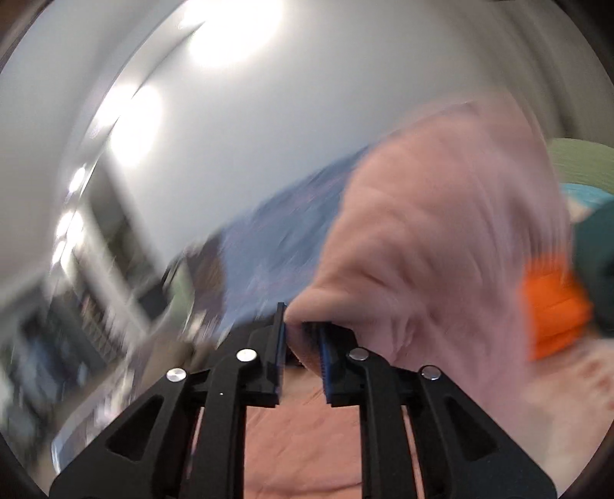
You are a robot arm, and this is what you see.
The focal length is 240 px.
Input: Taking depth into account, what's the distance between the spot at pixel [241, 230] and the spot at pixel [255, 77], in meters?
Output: roughly 0.917 meters
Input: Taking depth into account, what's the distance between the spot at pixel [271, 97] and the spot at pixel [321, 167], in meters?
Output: roughly 0.520 meters
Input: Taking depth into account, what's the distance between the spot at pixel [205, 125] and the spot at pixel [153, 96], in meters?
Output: roughly 0.677 meters
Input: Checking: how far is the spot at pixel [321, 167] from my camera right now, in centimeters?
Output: roughly 113.6 centimeters
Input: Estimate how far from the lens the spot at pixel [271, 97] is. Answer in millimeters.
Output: roughly 1117 millimeters
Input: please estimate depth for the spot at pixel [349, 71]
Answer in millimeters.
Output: roughly 967 millimeters
